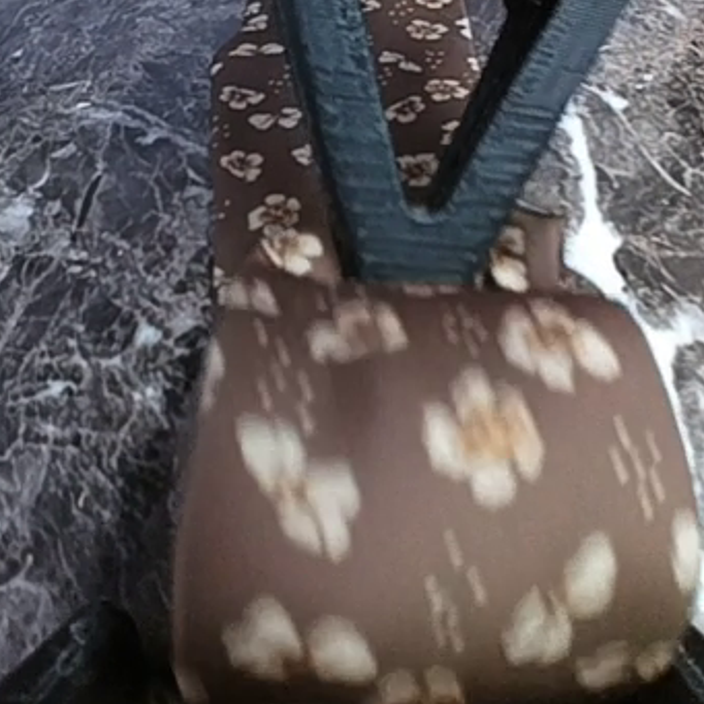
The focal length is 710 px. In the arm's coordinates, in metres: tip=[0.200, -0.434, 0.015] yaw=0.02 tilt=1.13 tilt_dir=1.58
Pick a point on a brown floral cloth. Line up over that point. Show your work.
Brown floral cloth: at (440, 508)
Going straight down, the gripper lands at: (372, 638)
Error right in the picture ≈ 0.006 m
Error up in the picture ≈ 0.005 m
Picture right, in the arm's axes = (cos(yaw), sin(yaw)) = (cos(0.02), sin(0.02)) = (1.000, 0.020)
Picture up, in the arm's axes = (-sin(yaw), cos(yaw)) = (-0.020, 1.000)
Move = error right · picture right + error up · picture up = 0.006 · (1.000, 0.020) + 0.005 · (-0.020, 1.000) = (0.006, 0.005) m
Target = tip + move = (0.200, -0.434) + (0.006, 0.005) = (0.206, -0.429) m
Distance to move = √(0.006² + 0.005²) = 0.008 m
Lined up before moving (within 0.02 m)? 0.008 < 0.02, so yes
